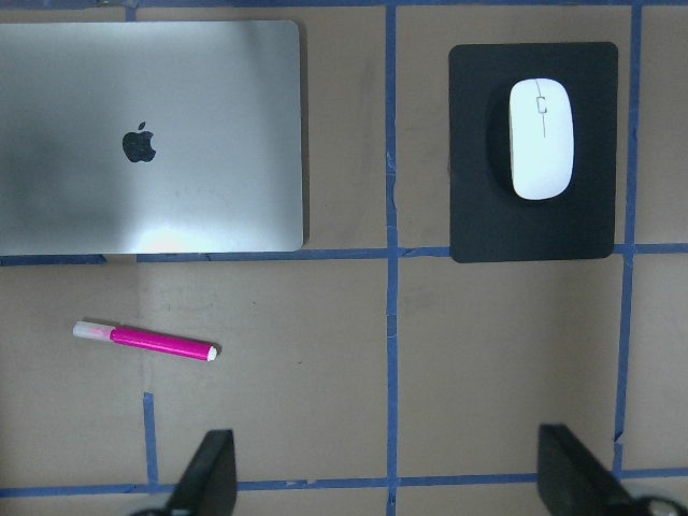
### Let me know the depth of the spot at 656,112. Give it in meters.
0.487 m

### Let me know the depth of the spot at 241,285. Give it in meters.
0.493 m

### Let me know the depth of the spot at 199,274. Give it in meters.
0.491 m

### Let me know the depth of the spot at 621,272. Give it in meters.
0.503 m

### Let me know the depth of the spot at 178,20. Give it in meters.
0.464 m

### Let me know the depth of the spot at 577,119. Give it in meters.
0.485 m

